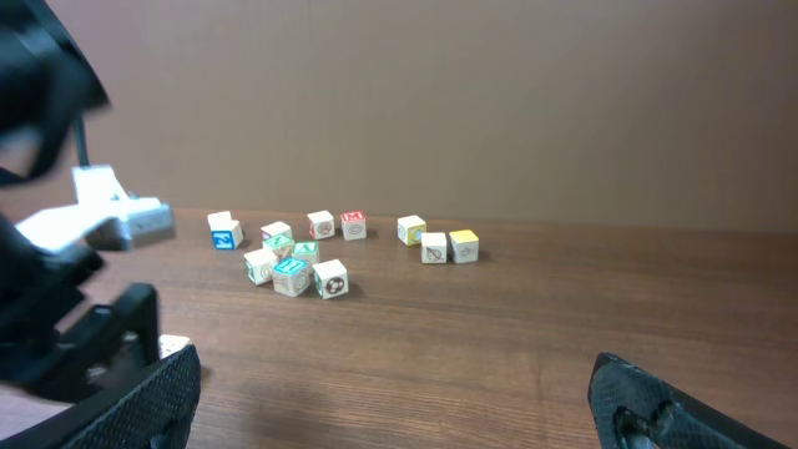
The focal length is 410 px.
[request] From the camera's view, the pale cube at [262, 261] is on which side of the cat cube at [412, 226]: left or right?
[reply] left
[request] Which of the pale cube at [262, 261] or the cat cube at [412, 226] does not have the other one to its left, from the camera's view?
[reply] the pale cube
